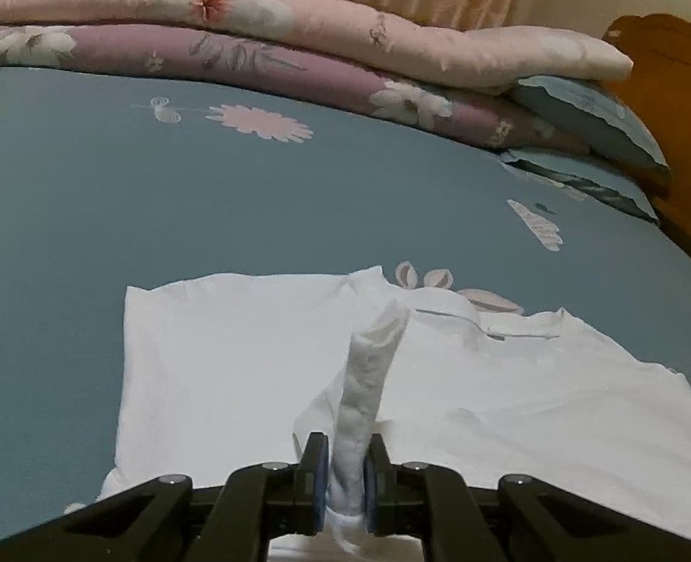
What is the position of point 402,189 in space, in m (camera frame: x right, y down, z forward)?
(0.066, -0.107, 0.542)

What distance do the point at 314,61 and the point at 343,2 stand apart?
148 millimetres

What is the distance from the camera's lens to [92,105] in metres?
0.555

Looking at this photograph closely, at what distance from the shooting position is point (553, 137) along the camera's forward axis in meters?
0.911

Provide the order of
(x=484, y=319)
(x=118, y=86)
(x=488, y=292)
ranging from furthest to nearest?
(x=118, y=86)
(x=488, y=292)
(x=484, y=319)

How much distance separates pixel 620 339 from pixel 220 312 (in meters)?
0.371

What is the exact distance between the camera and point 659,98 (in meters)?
1.016

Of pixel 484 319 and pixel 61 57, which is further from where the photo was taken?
pixel 61 57

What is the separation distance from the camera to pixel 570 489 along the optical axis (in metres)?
0.222

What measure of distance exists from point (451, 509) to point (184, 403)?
0.159 metres

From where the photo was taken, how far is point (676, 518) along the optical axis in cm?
21.7

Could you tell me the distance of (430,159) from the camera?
2.307 feet

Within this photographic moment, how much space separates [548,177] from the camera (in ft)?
2.905

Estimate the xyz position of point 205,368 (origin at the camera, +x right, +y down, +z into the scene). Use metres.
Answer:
(-0.072, 0.044, 0.232)

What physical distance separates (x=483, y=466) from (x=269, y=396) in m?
0.117

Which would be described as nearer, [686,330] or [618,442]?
[618,442]

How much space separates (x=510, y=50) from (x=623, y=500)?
0.839 meters

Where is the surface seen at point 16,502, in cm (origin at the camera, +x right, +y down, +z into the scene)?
(-13.6, 8.6, 14.2)

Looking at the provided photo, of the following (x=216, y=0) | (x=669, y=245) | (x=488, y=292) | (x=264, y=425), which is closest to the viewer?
(x=264, y=425)

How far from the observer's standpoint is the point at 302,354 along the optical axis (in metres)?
0.263

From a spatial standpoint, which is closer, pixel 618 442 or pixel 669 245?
pixel 618 442

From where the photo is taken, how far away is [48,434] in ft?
0.572

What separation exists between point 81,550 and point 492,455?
22.0 cm
